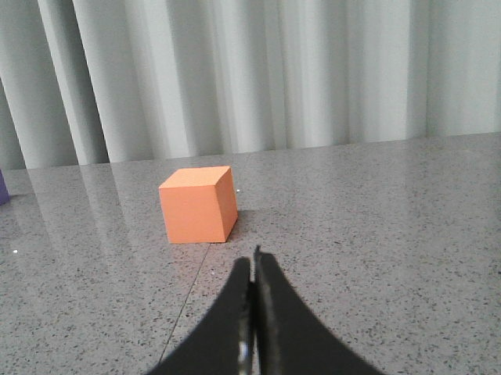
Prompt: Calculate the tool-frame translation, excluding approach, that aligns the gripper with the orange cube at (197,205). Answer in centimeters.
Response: 5.4 cm to the left, 8.6 cm down

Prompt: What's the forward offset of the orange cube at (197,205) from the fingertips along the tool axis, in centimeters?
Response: 24.5 cm

